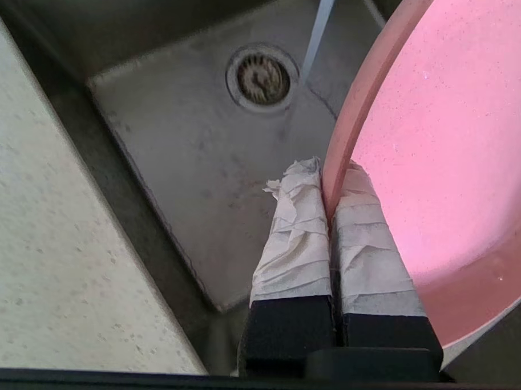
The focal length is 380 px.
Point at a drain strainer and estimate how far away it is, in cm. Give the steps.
Location: (263, 68)
Edges: (227, 66), (292, 88)
Apparent size = √((292 - 227)² + (88 - 66)²) = 69 px
True size ≈ 10.1 cm
Depth = focal length × true size / apparent size = 380 × 10.1 / 69 = 55.6 cm
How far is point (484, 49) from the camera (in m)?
0.14
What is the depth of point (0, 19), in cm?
30.4
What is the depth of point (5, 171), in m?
0.28
